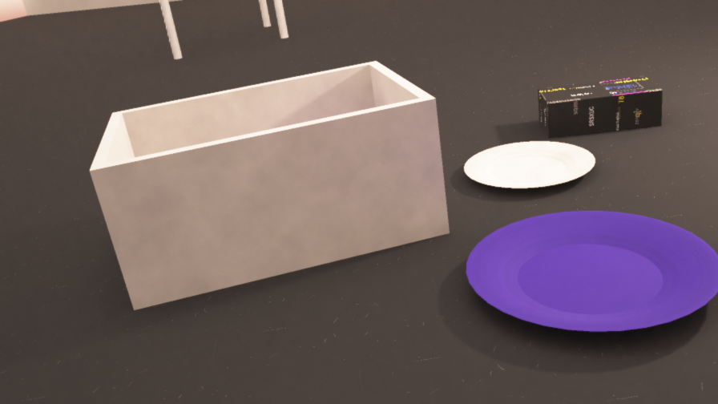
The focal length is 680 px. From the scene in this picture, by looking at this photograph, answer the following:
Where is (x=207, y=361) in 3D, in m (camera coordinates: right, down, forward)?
(-0.146, 0.154, 0.659)

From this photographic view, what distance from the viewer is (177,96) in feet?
5.89

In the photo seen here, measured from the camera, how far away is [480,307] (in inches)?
26.66

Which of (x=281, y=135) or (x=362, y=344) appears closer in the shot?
(x=362, y=344)

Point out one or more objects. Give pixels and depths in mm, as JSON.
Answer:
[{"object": "box", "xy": [599, 107], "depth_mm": 1065}, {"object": "plate", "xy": [529, 164], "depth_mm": 992}]

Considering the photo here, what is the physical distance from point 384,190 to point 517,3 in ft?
5.95

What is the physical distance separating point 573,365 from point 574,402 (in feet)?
0.16

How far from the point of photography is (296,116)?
3.258 feet

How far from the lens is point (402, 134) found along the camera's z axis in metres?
0.78

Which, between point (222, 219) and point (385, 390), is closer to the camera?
point (385, 390)

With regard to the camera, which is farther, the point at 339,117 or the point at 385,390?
the point at 339,117

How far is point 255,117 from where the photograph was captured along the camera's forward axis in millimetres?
979

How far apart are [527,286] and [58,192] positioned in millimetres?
870

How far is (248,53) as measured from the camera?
2257mm

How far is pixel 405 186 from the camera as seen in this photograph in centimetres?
80.0

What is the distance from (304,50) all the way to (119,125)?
1.33 meters

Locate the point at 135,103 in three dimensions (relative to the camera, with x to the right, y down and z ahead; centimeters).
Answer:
(-58.3, -25.7, 178.8)

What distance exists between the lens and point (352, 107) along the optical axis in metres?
1.01
